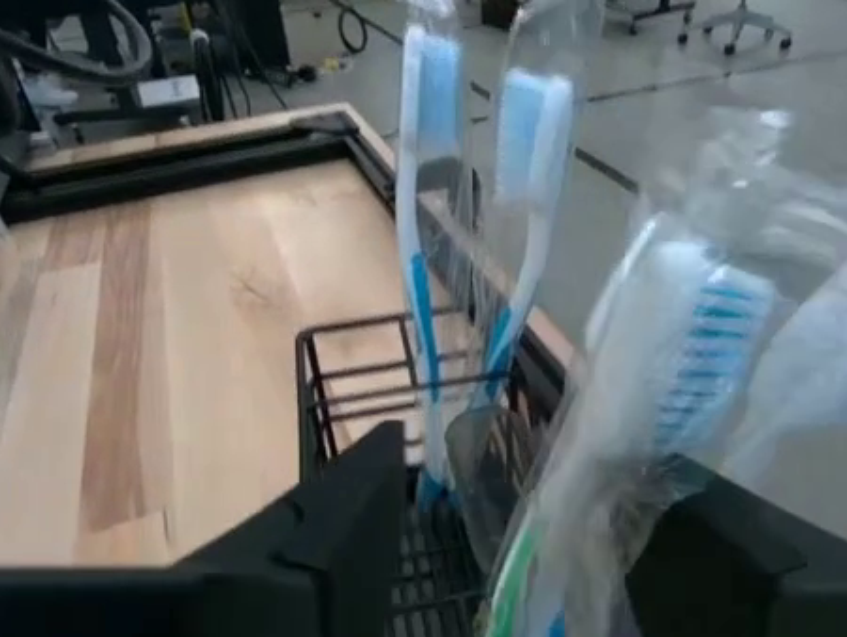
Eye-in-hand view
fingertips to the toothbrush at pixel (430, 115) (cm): 9.7
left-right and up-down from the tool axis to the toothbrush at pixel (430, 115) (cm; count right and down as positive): [-1.5, -5.4]
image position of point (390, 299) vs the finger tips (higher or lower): higher
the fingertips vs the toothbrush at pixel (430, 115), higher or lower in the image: lower
